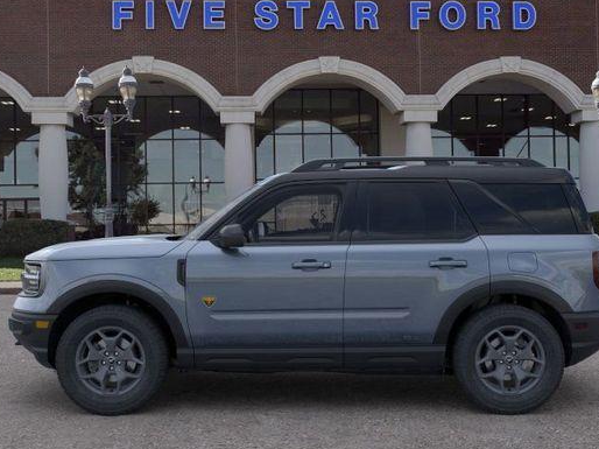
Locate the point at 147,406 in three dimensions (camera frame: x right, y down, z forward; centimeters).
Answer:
(-123, 147, 551)

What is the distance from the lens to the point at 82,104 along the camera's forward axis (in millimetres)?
17317

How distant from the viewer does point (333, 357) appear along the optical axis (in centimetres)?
521

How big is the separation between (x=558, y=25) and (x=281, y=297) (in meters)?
21.9

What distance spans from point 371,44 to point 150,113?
11.0m

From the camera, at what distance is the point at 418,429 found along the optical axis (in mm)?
4866

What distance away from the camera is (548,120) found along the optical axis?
99.1 feet

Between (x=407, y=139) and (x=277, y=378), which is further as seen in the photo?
(x=407, y=139)

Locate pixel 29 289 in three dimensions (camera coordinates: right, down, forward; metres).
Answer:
(-2.17, 0.52, 5.48)

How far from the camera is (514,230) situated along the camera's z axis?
5.35 metres

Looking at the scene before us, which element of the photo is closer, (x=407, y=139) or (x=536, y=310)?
(x=536, y=310)

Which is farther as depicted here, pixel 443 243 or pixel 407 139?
pixel 407 139

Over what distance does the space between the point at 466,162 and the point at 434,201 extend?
21.4 inches

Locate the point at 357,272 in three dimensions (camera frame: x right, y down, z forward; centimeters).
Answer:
(45, 37, 519)

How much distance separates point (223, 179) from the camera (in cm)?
2939

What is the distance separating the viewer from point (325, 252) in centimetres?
524

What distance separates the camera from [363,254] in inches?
205

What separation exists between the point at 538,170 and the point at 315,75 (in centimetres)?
1883

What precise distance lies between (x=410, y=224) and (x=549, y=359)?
4.91ft

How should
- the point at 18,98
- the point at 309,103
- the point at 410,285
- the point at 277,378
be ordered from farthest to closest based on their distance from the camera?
the point at 309,103, the point at 18,98, the point at 277,378, the point at 410,285

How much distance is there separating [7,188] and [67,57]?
9.44m

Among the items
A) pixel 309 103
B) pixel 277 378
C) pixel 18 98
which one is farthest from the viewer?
pixel 309 103

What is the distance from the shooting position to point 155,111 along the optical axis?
29.5 meters
